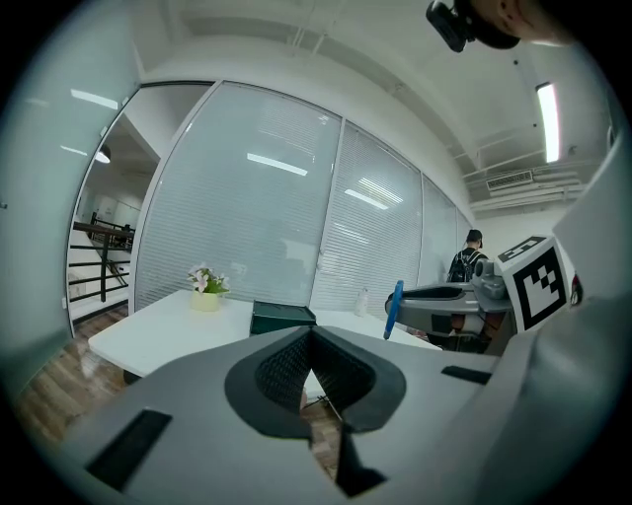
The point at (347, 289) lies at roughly 104 centimetres from the camera.
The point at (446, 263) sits 164 centimetres from the camera.
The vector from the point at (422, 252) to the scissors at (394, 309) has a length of 162 centimetres.
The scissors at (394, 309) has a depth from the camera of 14 centimetres.
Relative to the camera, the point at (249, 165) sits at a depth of 80 centimetres.
